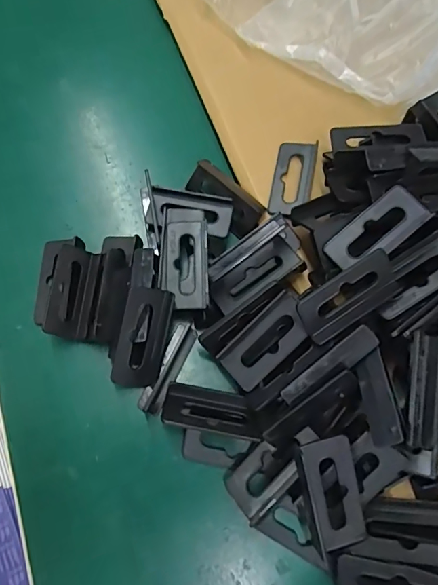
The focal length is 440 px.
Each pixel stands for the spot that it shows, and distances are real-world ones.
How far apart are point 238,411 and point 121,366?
6.0cm

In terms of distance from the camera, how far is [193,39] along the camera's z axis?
0.290 m

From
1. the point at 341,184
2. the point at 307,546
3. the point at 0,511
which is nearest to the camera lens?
the point at 307,546

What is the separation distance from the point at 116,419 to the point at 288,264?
11.7cm

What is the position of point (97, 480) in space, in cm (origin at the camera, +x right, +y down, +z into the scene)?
(-5.8, 9.0, 21.4)

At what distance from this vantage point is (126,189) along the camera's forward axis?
0.254 m

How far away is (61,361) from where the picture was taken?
0.750 feet

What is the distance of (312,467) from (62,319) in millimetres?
133

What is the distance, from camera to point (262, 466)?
0.209 meters

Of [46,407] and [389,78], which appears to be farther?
[389,78]

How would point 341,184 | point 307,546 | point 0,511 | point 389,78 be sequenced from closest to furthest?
point 307,546 < point 341,184 < point 389,78 < point 0,511

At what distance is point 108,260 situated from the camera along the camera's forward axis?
23.3cm

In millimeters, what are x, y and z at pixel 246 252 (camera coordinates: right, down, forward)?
(14, -22, 229)

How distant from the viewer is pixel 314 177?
0.253 metres

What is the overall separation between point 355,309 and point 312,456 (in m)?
0.066

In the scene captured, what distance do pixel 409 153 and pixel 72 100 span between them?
42.5cm

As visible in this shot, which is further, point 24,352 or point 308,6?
point 308,6

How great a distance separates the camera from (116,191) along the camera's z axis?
0.253m

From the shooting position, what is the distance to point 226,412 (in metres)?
0.214

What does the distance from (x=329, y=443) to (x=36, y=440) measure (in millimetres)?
138

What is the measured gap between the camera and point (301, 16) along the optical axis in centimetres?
27.6

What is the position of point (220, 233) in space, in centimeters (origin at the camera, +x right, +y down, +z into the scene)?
(0.1, -3.3, 24.0)

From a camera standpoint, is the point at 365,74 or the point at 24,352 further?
the point at 365,74
